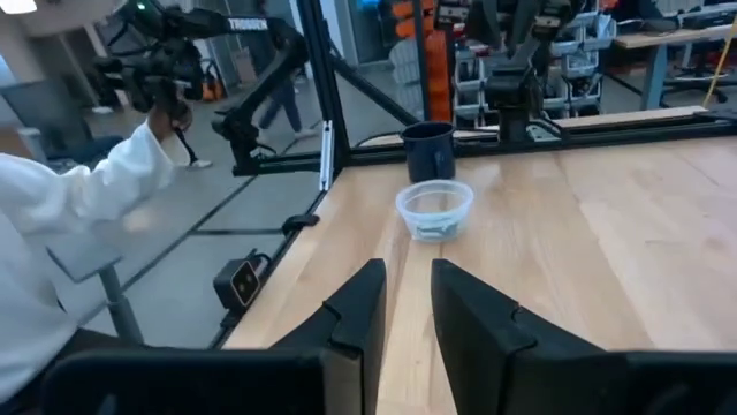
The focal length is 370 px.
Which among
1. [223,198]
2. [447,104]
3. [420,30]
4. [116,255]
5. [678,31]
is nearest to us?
[116,255]

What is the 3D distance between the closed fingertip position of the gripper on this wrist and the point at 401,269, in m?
0.369

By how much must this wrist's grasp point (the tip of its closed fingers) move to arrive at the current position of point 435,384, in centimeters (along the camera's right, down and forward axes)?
(4.6, 13.1, 21.4)

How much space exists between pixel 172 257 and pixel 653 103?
10.482 ft

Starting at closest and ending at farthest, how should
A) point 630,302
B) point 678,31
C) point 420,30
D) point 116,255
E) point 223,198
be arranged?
point 630,302, point 116,255, point 678,31, point 420,30, point 223,198

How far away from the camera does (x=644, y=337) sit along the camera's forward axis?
32.8cm

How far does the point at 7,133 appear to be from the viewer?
9.805 ft

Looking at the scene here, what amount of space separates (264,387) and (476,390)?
5.3cm

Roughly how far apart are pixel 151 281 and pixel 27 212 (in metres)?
1.622

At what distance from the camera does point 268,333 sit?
412 mm

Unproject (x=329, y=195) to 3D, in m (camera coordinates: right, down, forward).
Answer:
(-0.077, -0.031, 0.709)

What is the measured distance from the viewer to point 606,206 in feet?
1.688

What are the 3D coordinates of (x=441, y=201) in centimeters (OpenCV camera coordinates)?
(10.6, -1.6, 55.7)

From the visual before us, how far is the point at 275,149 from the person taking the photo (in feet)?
2.996

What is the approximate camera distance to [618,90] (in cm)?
331.6

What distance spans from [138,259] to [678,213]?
8.998 feet

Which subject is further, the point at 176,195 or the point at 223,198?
the point at 176,195

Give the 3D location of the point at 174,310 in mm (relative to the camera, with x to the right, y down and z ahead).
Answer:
(-972, 488, 1842)

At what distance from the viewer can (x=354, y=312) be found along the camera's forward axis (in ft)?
0.235

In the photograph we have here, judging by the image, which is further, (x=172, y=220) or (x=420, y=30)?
(x=172, y=220)

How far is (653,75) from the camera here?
2.226 metres

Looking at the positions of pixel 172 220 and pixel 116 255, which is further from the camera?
pixel 172 220

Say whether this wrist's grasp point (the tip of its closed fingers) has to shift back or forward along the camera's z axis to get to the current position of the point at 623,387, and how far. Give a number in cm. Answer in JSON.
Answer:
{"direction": "back", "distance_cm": 7.3}

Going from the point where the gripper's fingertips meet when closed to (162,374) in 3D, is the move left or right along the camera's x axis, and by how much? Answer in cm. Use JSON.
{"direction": "left", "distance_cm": 3.0}

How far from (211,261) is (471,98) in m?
1.868

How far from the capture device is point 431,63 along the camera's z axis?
2660 millimetres

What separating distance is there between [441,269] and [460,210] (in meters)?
0.389
